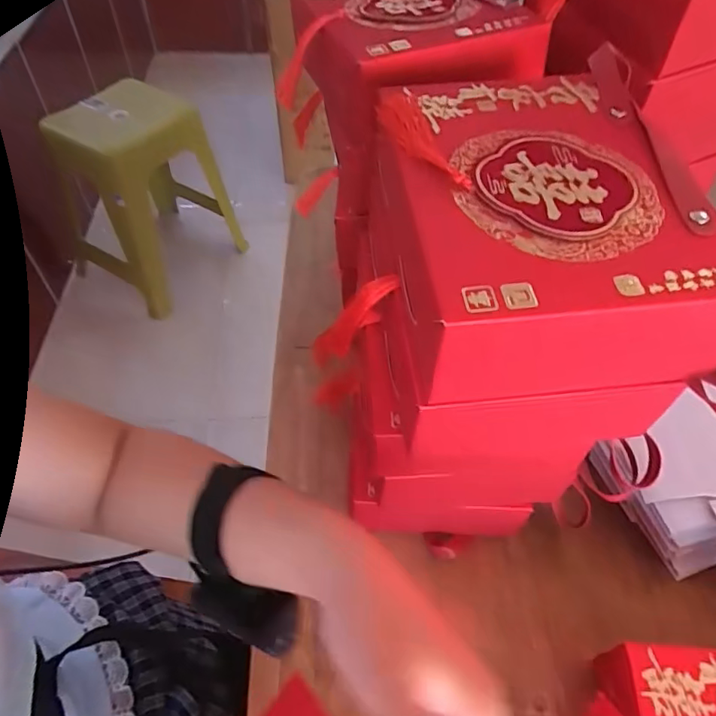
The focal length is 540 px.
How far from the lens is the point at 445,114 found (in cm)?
28.5

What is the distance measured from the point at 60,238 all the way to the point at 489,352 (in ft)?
5.431

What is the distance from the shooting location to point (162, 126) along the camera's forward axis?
52.69 inches

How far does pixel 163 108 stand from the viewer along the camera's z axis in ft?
4.290

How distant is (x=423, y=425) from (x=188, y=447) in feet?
0.556

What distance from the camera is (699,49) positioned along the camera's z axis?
1.175 ft

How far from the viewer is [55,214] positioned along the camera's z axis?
150.0 cm

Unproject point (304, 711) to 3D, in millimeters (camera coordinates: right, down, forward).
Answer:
(-27, 177, 269)

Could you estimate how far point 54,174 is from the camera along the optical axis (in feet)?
4.588

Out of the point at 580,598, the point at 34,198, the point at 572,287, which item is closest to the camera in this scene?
the point at 572,287

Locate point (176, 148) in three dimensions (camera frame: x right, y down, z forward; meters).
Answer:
(-0.463, -0.534, 1.370)

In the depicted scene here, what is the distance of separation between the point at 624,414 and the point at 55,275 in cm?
176.7

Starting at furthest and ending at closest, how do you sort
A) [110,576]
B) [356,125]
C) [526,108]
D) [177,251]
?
[177,251]
[110,576]
[356,125]
[526,108]

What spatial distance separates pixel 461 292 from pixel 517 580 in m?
0.298

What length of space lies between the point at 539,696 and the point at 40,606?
0.406 meters

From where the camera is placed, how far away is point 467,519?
1.344ft

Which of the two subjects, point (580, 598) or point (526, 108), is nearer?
point (526, 108)

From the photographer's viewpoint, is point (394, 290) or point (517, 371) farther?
point (394, 290)

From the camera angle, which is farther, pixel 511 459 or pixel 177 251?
pixel 177 251

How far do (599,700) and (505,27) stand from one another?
43.5 centimetres

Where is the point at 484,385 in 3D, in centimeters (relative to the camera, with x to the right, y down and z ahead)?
(5.6, 1.2, 23.6)

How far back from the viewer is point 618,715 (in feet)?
1.069

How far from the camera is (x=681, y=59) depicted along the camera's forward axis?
0.361 metres
